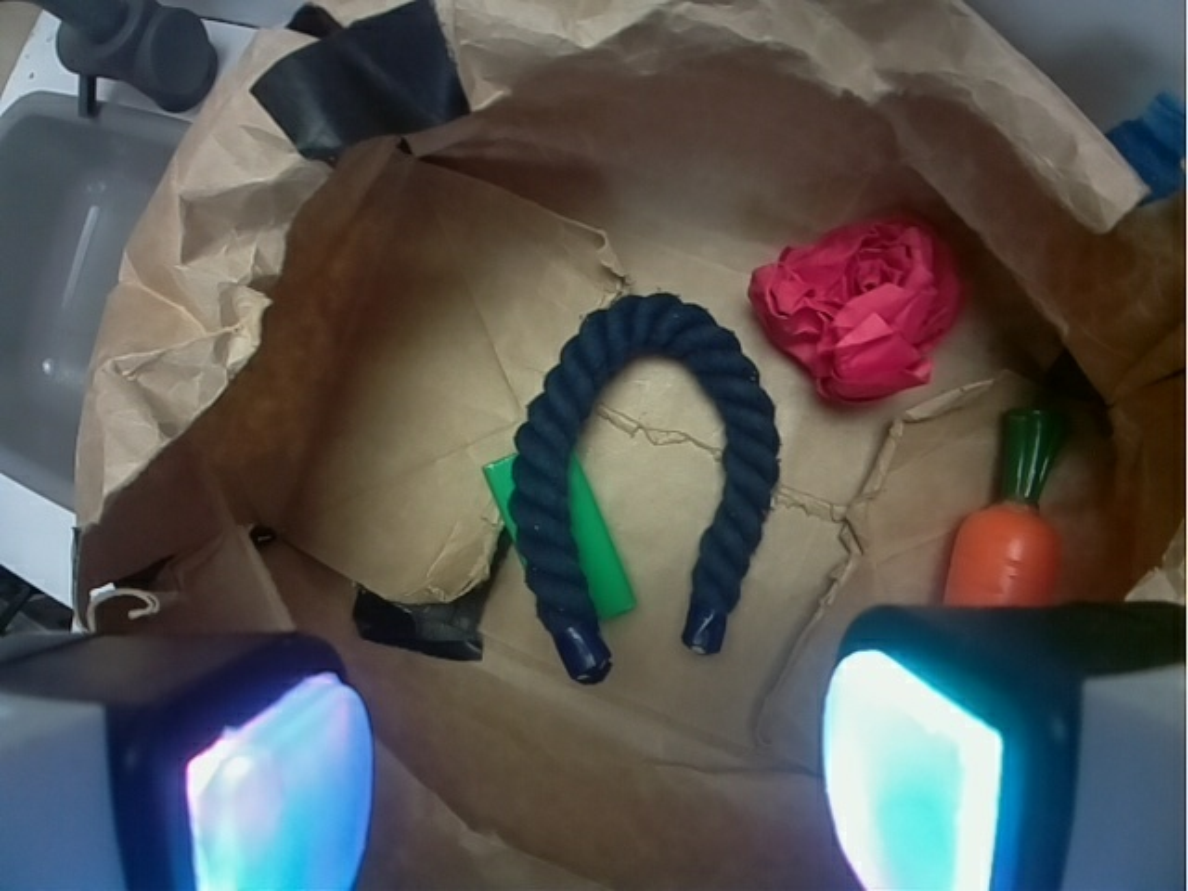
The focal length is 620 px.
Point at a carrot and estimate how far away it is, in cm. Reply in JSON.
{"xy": [1005, 544], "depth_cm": 17.9}
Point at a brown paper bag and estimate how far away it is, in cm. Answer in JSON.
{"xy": [223, 335], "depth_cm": 12.9}
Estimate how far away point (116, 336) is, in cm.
12.7
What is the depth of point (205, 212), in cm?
12.1
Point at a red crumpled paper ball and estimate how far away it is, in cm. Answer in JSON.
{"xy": [856, 309], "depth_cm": 15.7}
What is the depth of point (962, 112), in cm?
12.2
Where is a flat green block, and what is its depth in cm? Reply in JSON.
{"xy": [594, 548], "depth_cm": 19.9}
